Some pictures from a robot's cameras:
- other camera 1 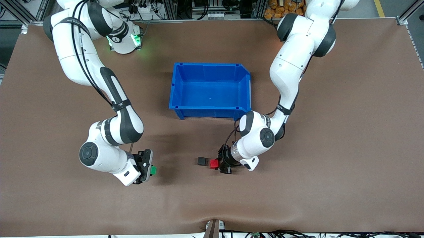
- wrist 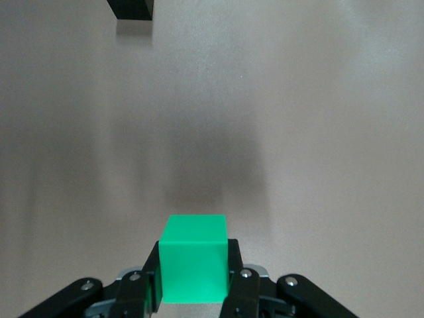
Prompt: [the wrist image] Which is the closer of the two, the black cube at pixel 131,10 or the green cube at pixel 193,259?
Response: green cube

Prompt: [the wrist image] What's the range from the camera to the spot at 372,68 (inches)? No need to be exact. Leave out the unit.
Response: 9

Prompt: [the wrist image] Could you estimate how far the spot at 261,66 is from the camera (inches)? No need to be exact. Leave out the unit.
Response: 10

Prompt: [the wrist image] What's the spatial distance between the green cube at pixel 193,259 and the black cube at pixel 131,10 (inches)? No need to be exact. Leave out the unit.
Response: 9

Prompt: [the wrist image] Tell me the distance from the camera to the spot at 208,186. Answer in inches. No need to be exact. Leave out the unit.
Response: 9

